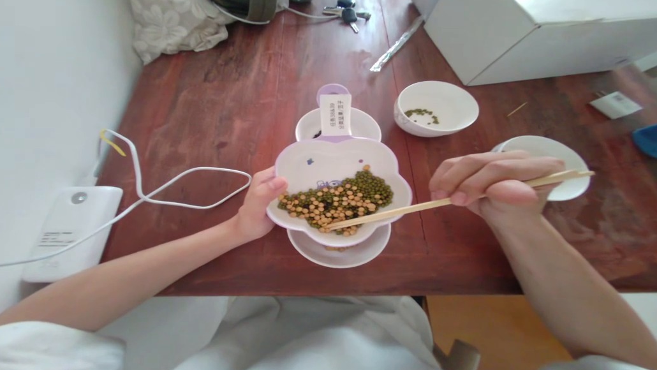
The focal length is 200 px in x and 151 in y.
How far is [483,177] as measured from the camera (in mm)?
162

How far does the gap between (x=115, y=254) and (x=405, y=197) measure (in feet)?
1.272

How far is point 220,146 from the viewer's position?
305 millimetres

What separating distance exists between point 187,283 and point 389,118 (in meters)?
0.439

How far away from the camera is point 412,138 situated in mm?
347

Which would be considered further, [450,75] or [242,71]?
[450,75]

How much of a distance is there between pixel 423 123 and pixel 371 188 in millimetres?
214

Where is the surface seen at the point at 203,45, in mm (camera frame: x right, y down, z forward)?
(-240, -358, 339)

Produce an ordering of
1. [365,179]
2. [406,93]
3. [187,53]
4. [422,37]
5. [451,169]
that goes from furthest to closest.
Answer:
1. [422,37]
2. [187,53]
3. [406,93]
4. [365,179]
5. [451,169]

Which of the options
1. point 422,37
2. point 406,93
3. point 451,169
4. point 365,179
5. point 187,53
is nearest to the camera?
point 451,169

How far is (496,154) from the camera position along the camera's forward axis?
180mm

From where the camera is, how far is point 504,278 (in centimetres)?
30.3

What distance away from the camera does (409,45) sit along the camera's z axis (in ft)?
1.313

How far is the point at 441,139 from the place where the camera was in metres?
0.354

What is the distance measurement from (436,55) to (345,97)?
391mm

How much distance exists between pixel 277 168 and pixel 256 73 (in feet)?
1.039

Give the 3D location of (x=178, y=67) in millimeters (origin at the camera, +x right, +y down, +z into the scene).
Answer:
(-282, -294, 331)

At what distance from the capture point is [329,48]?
380 millimetres

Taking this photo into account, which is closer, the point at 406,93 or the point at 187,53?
the point at 406,93

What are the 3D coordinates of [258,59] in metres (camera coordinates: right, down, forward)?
(-0.137, -0.326, 0.356)

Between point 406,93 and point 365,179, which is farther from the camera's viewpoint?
point 406,93

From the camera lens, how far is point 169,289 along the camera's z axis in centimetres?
25.6

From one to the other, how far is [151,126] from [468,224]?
1.755 feet
